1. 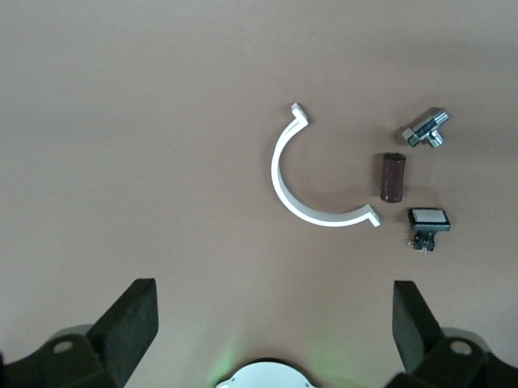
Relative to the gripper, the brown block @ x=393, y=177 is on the right.
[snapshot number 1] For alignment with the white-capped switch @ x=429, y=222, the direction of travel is right.
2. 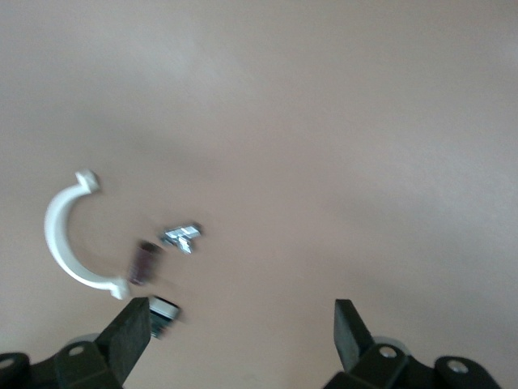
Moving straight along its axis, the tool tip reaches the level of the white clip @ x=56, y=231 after 31.4cm.
